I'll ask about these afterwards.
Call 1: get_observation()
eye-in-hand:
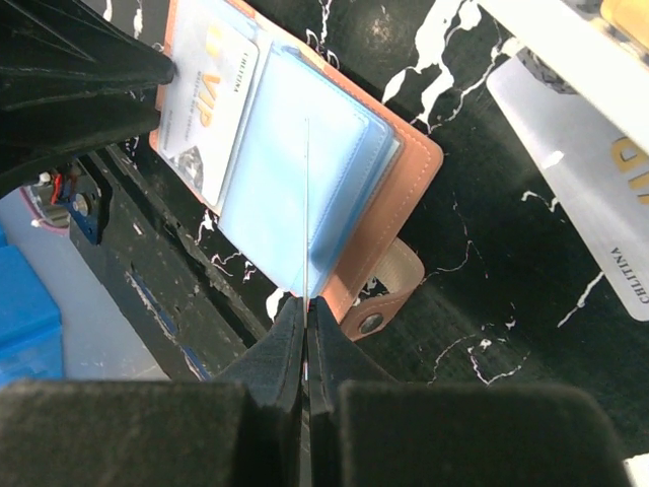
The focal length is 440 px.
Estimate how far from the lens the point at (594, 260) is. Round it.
5 inches
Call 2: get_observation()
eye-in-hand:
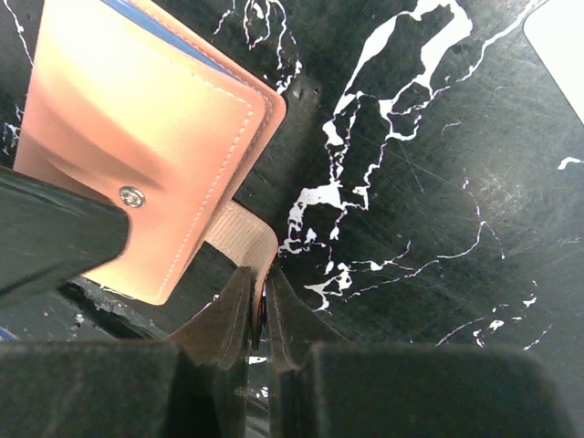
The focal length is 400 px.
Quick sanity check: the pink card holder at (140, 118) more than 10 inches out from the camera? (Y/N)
N
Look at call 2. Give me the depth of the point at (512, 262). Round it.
5 inches
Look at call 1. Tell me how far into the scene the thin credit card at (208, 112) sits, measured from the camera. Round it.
8 inches
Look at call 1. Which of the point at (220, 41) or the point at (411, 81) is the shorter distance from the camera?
the point at (411, 81)
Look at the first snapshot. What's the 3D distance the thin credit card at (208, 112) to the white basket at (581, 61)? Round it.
6 inches
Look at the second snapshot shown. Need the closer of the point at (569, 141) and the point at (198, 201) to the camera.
the point at (569, 141)
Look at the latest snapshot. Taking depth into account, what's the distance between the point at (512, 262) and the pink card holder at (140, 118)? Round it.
5 inches
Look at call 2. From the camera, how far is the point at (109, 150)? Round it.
5 inches
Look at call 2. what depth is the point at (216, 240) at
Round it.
6 inches
